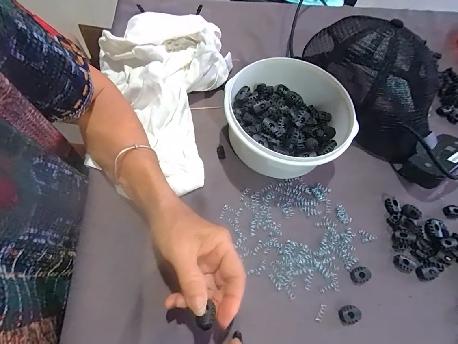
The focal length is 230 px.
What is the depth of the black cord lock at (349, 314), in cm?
26.1
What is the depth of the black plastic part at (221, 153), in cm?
33.6
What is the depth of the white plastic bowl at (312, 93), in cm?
32.3
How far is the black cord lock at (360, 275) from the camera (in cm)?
27.9
